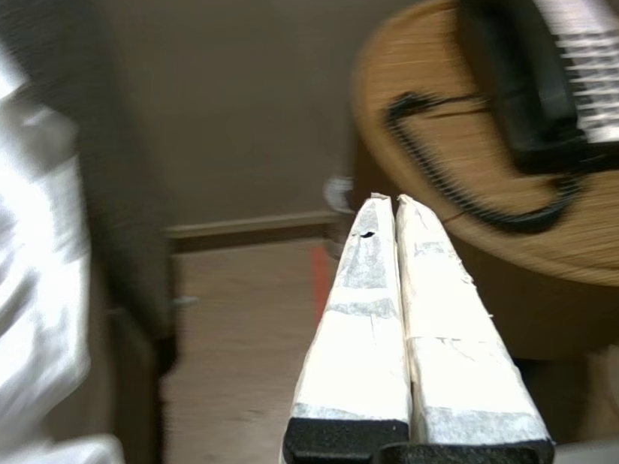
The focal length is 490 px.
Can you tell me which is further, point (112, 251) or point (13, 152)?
point (112, 251)

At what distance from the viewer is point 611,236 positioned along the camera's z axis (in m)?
0.374

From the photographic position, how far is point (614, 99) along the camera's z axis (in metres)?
0.411

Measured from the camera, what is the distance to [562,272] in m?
0.354

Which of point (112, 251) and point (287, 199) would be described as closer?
point (112, 251)

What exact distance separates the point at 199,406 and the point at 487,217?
0.669 m

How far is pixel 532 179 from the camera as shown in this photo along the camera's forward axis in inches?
15.93

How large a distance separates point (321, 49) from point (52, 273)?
48.8cm

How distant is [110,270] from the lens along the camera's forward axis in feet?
1.904

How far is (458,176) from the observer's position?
407 millimetres

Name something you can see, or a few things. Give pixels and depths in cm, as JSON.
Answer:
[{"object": "handset", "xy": [514, 72], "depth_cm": 43.0}]

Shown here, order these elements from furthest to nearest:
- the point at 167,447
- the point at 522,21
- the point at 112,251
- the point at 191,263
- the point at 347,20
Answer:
1. the point at 191,263
2. the point at 167,447
3. the point at 347,20
4. the point at 112,251
5. the point at 522,21

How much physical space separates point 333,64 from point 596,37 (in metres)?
0.380

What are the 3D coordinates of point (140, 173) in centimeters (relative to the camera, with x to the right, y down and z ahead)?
(-22.3, -7.8, 66.8)

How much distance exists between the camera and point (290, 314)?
0.974 meters

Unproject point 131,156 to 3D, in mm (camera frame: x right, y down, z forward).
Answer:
(-223, -95, 631)

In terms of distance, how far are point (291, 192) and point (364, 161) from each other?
1.636 ft

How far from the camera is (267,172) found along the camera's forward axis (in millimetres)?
911
